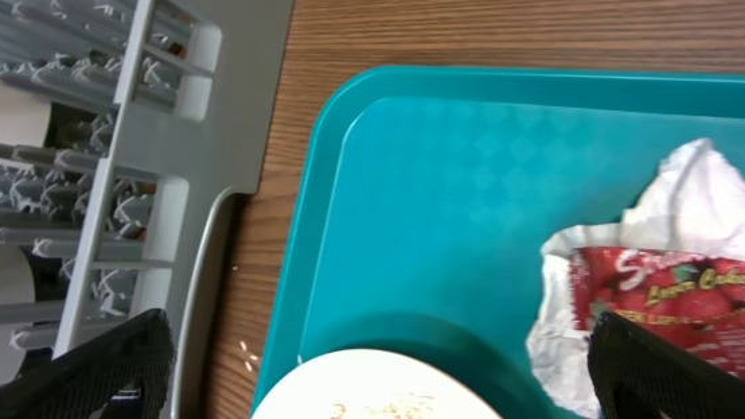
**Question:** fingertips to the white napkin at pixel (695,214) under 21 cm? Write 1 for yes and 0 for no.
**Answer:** 1

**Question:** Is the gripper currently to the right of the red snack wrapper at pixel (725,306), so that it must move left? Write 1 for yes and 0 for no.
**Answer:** 0

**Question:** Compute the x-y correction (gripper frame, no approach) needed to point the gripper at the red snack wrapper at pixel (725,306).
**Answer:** The alignment correction needed for the red snack wrapper at pixel (725,306) in the gripper frame is 12.5 cm right and 3.7 cm down.

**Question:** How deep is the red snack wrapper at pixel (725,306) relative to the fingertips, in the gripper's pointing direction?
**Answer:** The red snack wrapper at pixel (725,306) is 5.2 cm ahead.

